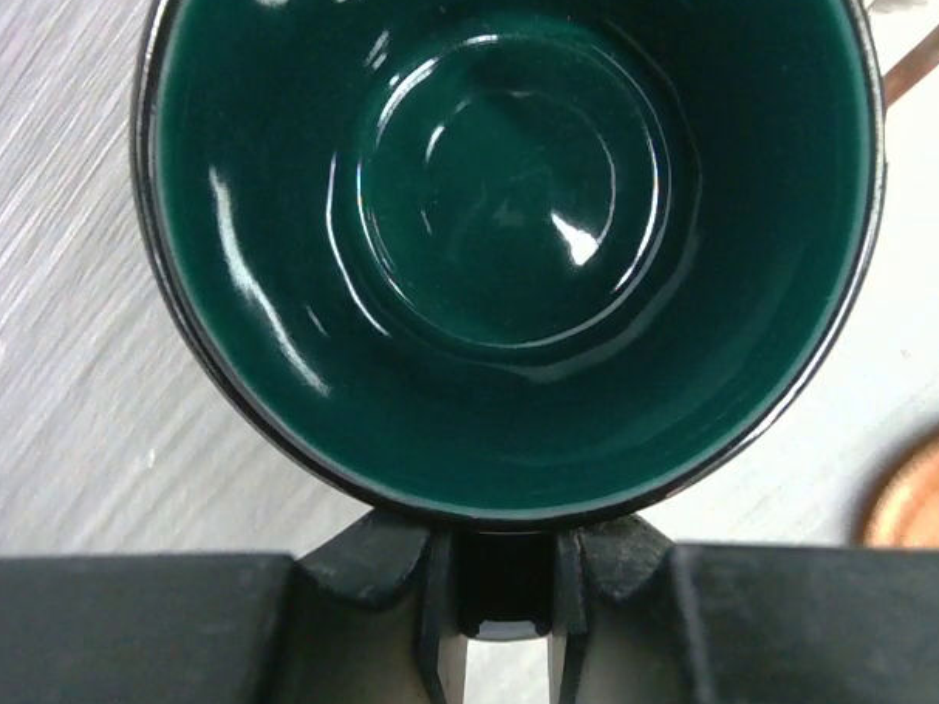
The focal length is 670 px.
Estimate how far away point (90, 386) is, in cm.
26.2
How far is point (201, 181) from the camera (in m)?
0.087
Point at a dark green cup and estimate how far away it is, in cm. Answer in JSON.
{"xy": [509, 200], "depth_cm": 13.9}
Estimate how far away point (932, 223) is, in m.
0.226
